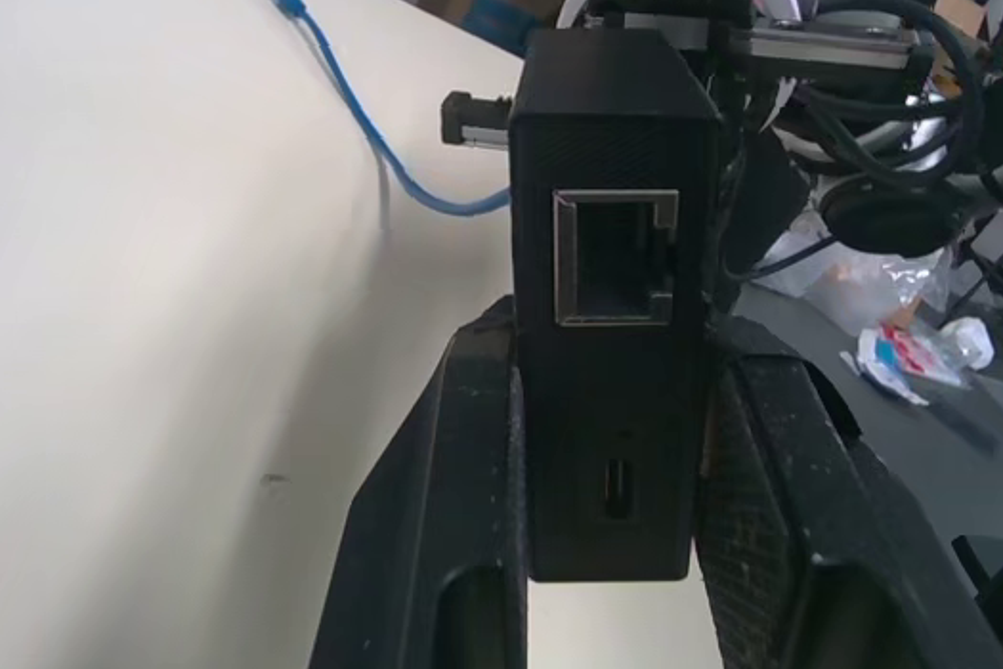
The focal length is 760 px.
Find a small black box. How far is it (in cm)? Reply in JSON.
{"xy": [614, 121], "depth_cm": 7.6}
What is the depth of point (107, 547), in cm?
17.5
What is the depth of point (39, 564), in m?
0.165
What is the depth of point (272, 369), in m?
0.241
